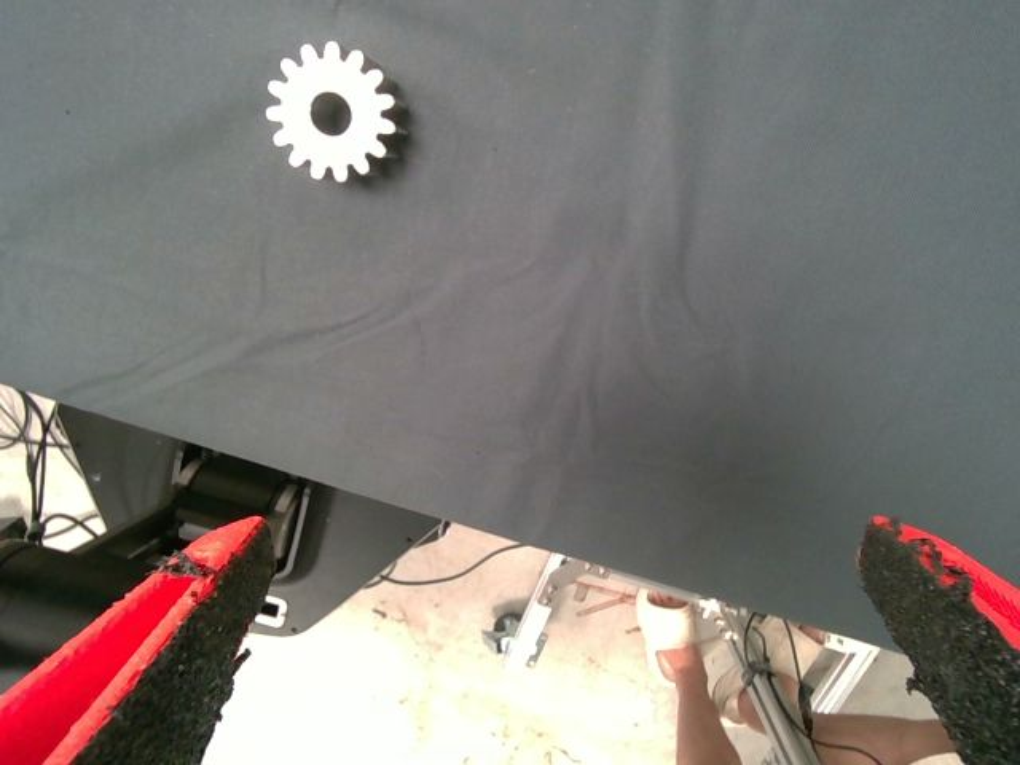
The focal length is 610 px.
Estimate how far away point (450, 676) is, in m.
1.48
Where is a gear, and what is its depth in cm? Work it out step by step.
Pixel: (330, 107)
Edge pixels: (266, 116), (389, 109)
Size in the image = sqrt((389 - 266)^2 + (116 - 109)^2) = 123 px
True size: about 5.1 cm
Depth = focal length * true size / size in the image = 610 * 5.1 / 123 = 25.3 cm
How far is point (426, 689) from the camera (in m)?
1.49
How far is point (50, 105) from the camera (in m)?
0.26
